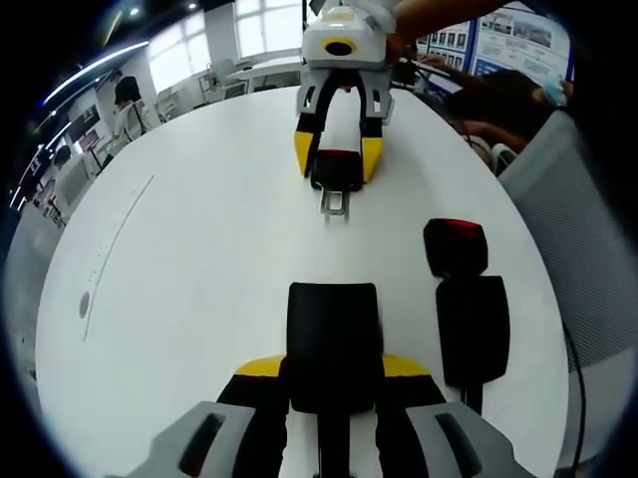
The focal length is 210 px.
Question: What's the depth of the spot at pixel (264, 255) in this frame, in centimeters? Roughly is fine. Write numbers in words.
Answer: Seventeen centimetres.

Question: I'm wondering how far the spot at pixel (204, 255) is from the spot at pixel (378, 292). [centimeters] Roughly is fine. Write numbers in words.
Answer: Sixteen centimetres.

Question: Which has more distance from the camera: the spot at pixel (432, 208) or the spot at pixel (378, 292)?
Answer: The spot at pixel (432, 208).

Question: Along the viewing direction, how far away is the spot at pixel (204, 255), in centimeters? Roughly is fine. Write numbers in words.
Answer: Seventeen centimetres.

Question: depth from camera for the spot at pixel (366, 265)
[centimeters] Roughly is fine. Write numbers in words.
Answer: Sixteen centimetres.

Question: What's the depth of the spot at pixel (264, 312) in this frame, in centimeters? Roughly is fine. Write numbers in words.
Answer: Fourteen centimetres.

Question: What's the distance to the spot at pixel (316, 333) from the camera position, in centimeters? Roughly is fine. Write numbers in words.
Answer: Ten centimetres.

